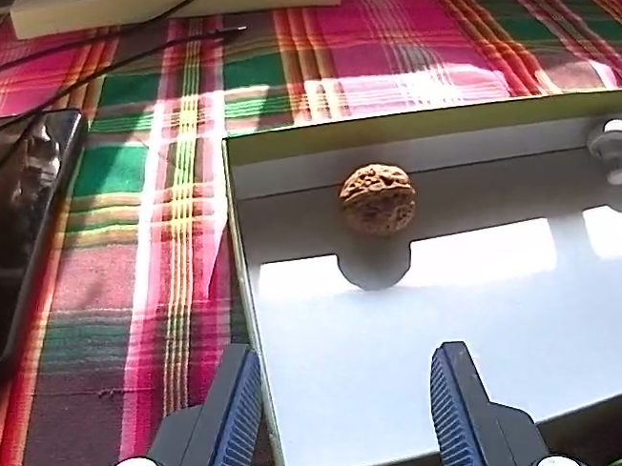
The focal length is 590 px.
Which object, the walnut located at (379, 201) or the box located at (585, 292), has the smaller real-world dimensions?
Answer:
The walnut
State whether the walnut lies to the right or left of the woven plaid cloth located at (145, 326) as seen in the image.
Answer:
Right
Judging by the photo, is the walnut more to the left or more to the right than the box located at (585, 292)?
Answer:
Left
To land on the walnut, should the woven plaid cloth located at (145, 326) move up or down on screen?
Answer:
Up
If the walnut is your reference, is the box located at (585, 292) up or down in this image?
Answer:
Down
